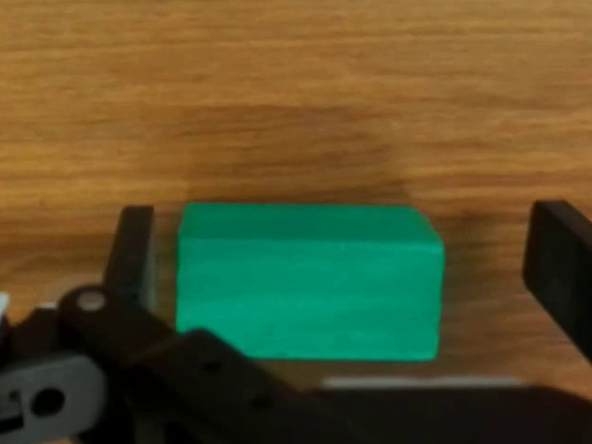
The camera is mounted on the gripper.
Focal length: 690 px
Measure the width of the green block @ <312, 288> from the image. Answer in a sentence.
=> In reality, the green block @ <312, 288> is 0.039m wide.
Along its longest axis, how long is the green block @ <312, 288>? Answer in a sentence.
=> Along its longest axis, the green block @ <312, 288> measures 0.061m.
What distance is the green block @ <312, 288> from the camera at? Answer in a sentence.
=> The distance from the camera to the green block @ <312, 288> is 0.160m.
